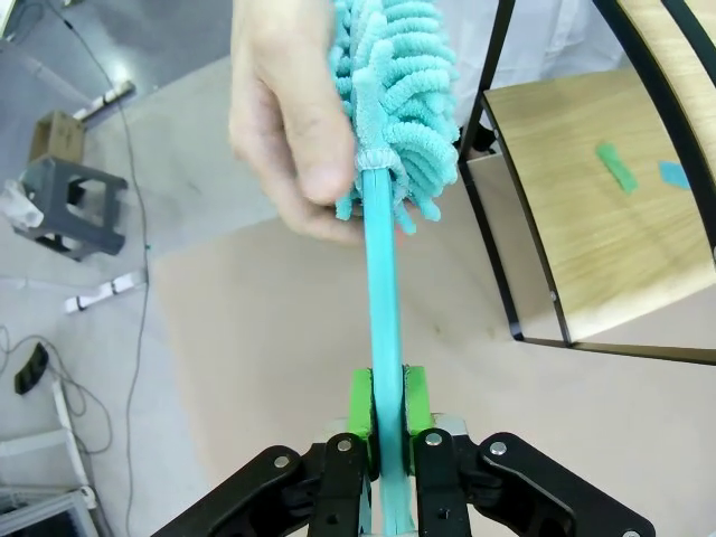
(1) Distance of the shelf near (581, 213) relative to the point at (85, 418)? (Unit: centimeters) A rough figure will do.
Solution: 191
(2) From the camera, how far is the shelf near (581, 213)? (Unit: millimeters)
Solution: 265
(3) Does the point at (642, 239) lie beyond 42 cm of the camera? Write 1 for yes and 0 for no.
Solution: 0
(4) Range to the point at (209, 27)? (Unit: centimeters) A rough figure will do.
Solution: 164
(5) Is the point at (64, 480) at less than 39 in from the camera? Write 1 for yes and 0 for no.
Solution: 0
